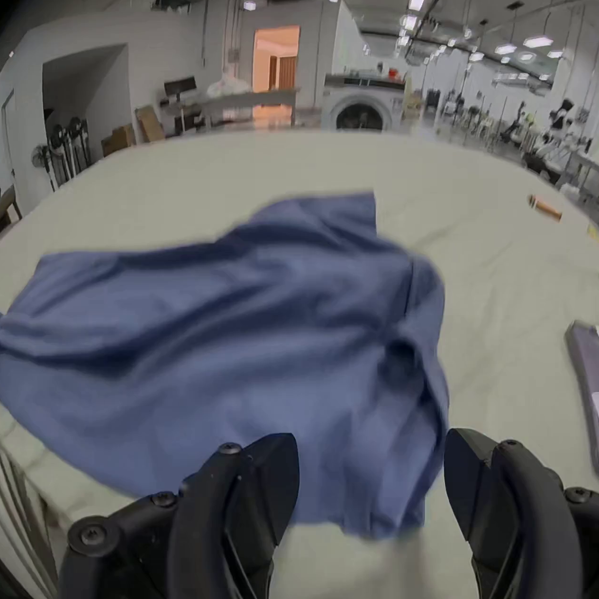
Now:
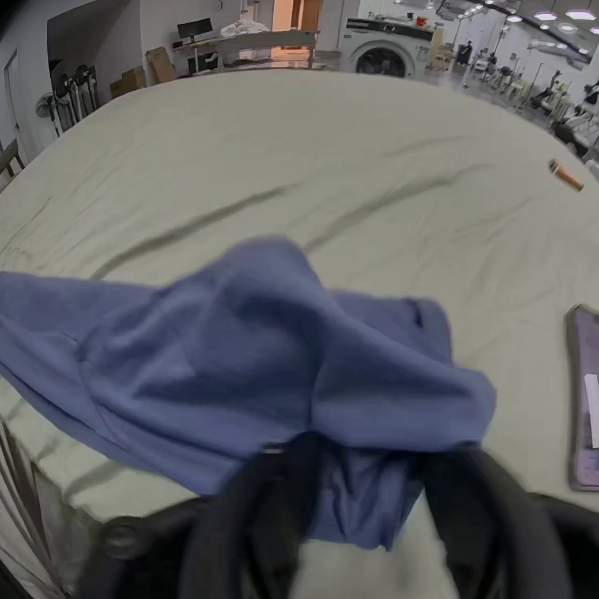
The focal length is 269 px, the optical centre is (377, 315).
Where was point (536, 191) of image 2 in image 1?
[520, 228]
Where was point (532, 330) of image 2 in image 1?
[538, 351]
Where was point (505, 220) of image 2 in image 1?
[498, 260]
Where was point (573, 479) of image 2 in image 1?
out of view
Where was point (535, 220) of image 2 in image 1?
[523, 255]
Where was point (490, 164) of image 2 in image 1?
[476, 210]
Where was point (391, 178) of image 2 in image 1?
[394, 235]
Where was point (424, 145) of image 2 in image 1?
[416, 200]
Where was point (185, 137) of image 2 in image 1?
[193, 203]
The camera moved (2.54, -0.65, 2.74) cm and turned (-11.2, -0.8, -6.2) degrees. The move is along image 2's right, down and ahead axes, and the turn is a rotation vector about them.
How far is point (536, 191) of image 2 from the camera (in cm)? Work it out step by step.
Same point in image 1: (520, 228)
Lens distortion: too large to triangulate
Depth ≈ 35.4 cm
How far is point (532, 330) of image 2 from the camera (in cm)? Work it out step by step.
Same point in image 1: (538, 351)
Lens distortion: too large to triangulate
Depth ≈ 20.6 cm
